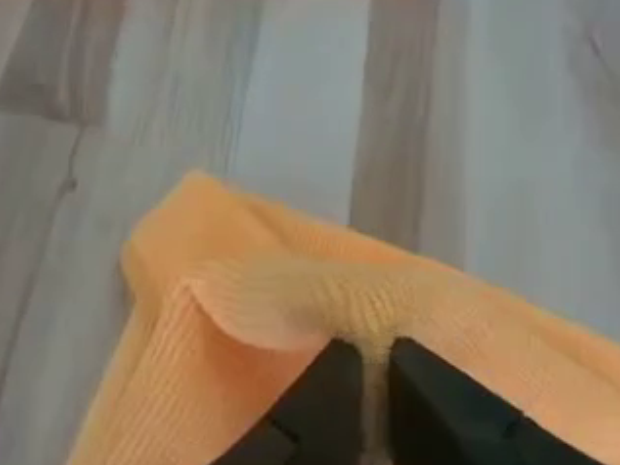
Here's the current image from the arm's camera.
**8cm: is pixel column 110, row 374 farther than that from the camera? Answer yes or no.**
Yes.

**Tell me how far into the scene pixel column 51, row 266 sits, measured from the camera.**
Around 20.3cm.

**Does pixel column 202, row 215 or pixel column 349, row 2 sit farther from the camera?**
Pixel column 349, row 2.

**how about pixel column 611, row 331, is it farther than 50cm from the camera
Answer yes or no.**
No.

